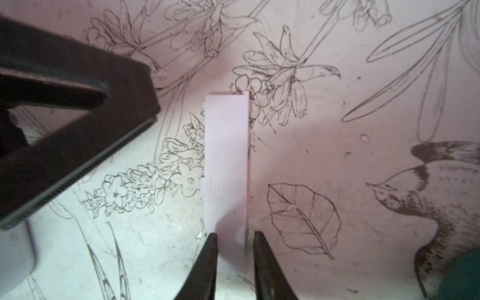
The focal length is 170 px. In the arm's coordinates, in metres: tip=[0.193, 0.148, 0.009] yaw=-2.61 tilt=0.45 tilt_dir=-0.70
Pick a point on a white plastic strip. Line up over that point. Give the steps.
White plastic strip: pixel (225, 107)
Going straight down, the gripper lands at: (238, 239)
Gap right in the picture ≈ -0.007 m
Gap up in the picture ≈ 0.070 m
Picture right, in the arm's axes = (cos(yaw), sin(yaw)) = (cos(-2.61), sin(-2.61)) = (-0.862, -0.507)
Picture up, in the arm's axes = (-sin(yaw), cos(yaw)) = (0.507, -0.862)
Move = gap right × picture right + gap up × picture up = -0.007 × (-0.862, -0.507) + 0.070 × (0.507, -0.862) = (0.042, -0.057) m
Goal = tip + move = (0.193, 0.148) + (0.042, -0.057) = (0.235, 0.091) m
Distance to move = √(0.042² + (-0.057)²) = 0.071 m
Lined up before moving (within 0.02 m)? 0.071 ≥ 0.02, so no
